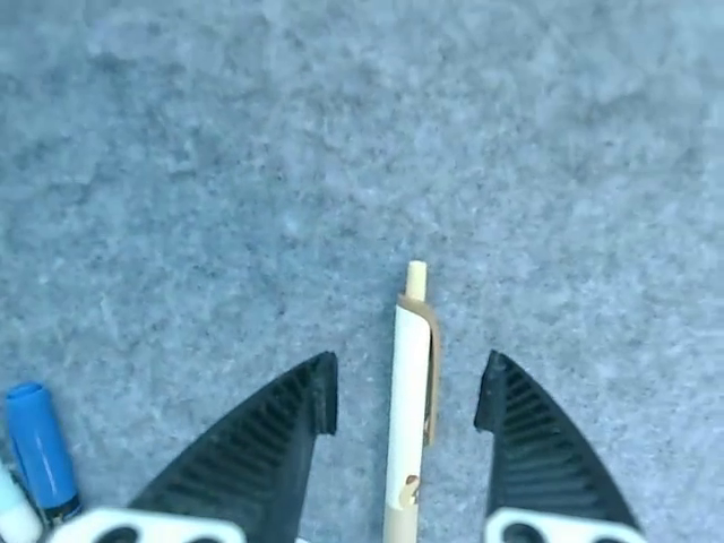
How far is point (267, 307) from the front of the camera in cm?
15.8

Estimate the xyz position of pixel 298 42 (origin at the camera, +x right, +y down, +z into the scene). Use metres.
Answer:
(-0.021, -0.064, 0.143)

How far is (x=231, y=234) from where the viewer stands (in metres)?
0.154

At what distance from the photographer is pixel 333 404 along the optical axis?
0.401ft

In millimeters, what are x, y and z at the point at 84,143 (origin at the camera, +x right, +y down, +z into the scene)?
(-86, -38, 151)

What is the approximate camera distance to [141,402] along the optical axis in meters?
0.166

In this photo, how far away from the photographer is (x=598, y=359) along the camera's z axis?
0.513 ft

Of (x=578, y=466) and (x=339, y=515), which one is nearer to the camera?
(x=578, y=466)

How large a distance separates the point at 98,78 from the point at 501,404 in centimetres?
14.1

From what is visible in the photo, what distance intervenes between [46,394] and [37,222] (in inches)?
2.18

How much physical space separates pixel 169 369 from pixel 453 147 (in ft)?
0.367

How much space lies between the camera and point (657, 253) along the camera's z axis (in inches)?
5.91

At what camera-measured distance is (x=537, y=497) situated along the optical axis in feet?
0.268

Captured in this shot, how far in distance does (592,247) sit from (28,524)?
0.203 m

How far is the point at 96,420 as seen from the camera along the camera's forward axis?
0.552ft

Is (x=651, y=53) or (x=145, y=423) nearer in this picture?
(x=651, y=53)

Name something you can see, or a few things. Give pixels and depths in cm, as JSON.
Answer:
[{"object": "cream clip pen", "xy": [410, 436], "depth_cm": 15.5}]
